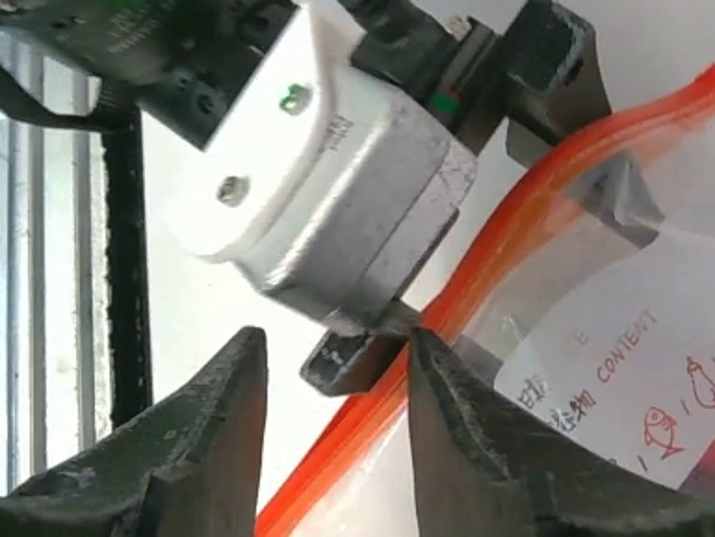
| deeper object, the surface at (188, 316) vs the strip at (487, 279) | the surface at (188, 316) |
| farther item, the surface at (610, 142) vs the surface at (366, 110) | the surface at (610, 142) |
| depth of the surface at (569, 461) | 8.3 cm |
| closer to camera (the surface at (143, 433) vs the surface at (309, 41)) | the surface at (143, 433) |
